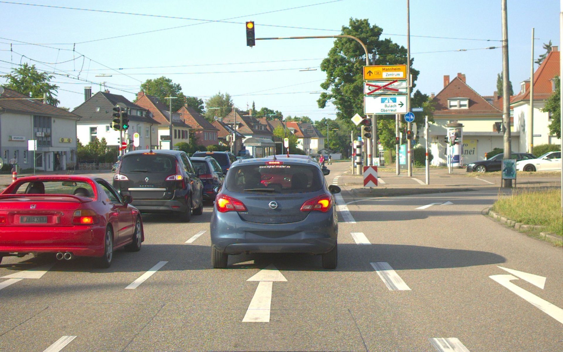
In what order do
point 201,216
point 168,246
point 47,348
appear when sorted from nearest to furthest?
point 47,348 → point 168,246 → point 201,216

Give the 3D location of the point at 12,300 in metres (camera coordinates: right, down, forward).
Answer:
(-2.76, 1.31, 10.37)

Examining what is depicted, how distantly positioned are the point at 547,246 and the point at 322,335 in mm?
9633

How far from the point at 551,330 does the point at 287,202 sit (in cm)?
470

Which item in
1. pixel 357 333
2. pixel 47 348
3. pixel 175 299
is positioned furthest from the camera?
pixel 175 299

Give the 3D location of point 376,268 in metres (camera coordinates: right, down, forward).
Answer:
(1.30, 1.29, 13.58)

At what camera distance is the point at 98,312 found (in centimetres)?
964

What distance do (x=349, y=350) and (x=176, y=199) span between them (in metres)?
14.5

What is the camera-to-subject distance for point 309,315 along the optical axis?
9507 mm

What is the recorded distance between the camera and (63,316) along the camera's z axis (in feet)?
30.9

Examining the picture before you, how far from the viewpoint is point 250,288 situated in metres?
11.4

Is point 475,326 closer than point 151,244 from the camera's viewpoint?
Yes

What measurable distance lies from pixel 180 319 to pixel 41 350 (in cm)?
175

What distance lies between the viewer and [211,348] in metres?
7.84

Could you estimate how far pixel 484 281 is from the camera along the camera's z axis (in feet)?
40.5

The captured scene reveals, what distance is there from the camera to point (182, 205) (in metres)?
22.2

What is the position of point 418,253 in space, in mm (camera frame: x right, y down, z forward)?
(2173, 1262, 15753)

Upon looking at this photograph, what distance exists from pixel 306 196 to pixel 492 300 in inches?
122

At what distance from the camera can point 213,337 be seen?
8.45 meters

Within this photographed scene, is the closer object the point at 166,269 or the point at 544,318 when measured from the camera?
the point at 544,318

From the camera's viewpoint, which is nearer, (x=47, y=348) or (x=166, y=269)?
(x=47, y=348)

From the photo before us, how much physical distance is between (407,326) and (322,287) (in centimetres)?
264

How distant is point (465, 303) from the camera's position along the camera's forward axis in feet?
34.3
